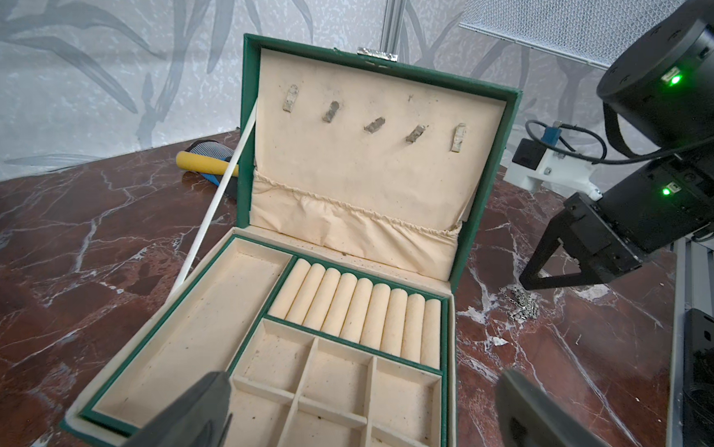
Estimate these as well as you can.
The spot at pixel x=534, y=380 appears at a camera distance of 26.9 cm.
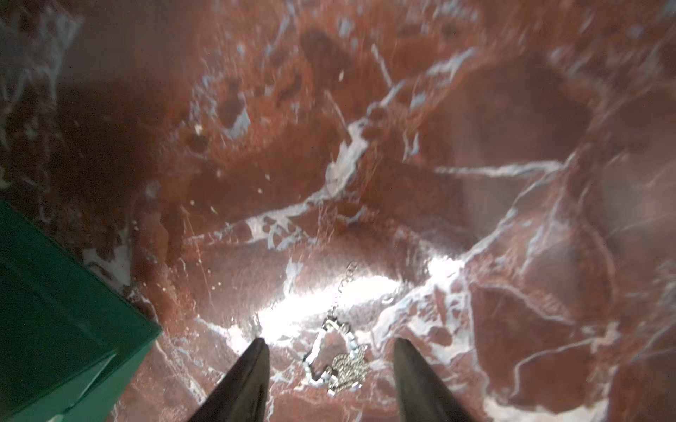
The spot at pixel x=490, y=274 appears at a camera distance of 12.8 cm.
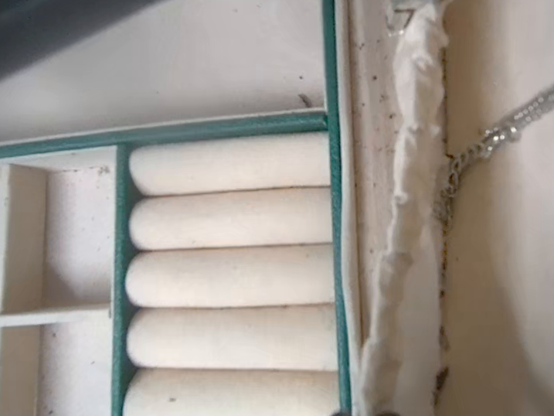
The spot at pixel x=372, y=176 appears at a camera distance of 13.1 cm.
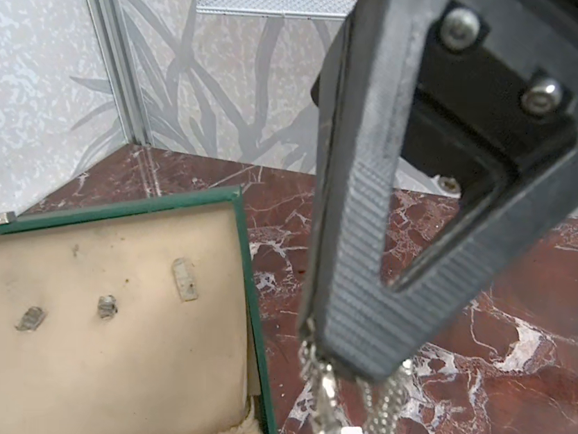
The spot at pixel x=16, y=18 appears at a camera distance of 64.2 cm.
